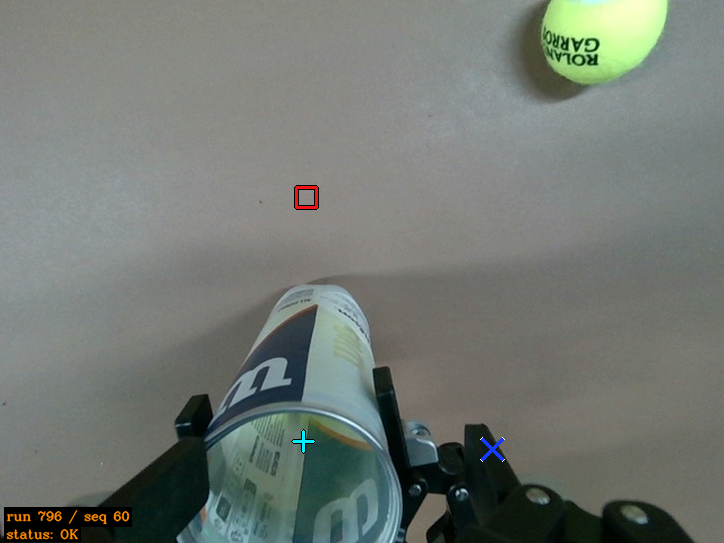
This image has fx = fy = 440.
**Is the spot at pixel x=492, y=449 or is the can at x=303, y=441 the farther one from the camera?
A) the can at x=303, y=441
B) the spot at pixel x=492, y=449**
A)

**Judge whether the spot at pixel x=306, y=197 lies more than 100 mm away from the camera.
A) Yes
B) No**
A)

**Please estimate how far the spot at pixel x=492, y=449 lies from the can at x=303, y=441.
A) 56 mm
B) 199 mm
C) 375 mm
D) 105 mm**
D)

